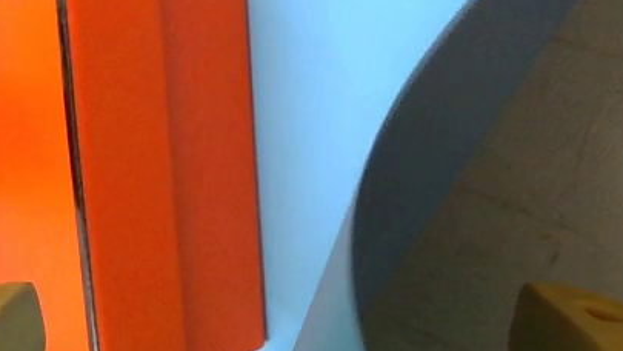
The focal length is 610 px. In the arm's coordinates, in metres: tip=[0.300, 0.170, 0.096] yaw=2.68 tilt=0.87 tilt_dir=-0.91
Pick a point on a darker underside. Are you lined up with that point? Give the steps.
Darker underside: pixel (462, 113)
Going straight down, the gripper lands at: (530, 197)
Offset right in the picture ≈ -0.017 m
Offset up in the picture ≈ 0.020 m
Picture right, in the arm's axes = (cos(yaw), sin(yaw)) = (cos(2.68), sin(2.68)) = (-0.895, 0.445)
Picture up, in the arm's axes = (-sin(yaw), cos(yaw)) = (-0.445, -0.895)
Move = offset right * picture right + offset up * picture up = -0.017 * (-0.895, 0.445) + 0.020 * (-0.445, -0.895) = (0.006, -0.025) m
Goal = tip + move = (0.300, 0.170) + (0.006, -0.025) = (0.306, 0.145) m
Length of the move = sqrt(0.006^2 + (-0.025)^2) = 0.026 m
Lined up (within 0.02 m)? 0.026 >= 0.02, so no
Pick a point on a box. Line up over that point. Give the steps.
Box: pixel (139, 188)
Going straight down, the gripper lands at: (530, 197)
Offset right in the picture ≈ -0.102 m
Offset up in the picture ≈ -0.009 m
Picture right, in the arm's axes = (cos(yaw), sin(yaw)) = (cos(2.68), sin(2.68)) = (-0.895, 0.445)
Picture up, in the arm's axes = (-sin(yaw), cos(yaw)) = (-0.445, -0.895)
Move = offset right * picture right + offset up * picture up = -0.102 * (-0.895, 0.445) + (-0.009) * (-0.445, -0.895) = (0.095, -0.037) m
Goal = tip + move = (0.300, 0.170) + (0.095, -0.037) = (0.395, 0.133) m
Length of the move = sqrt(0.095^2 + (-0.037)^2) = 0.102 m
Lined up to begin with (within 0.02 m)? 0.102 >= 0.02, so no
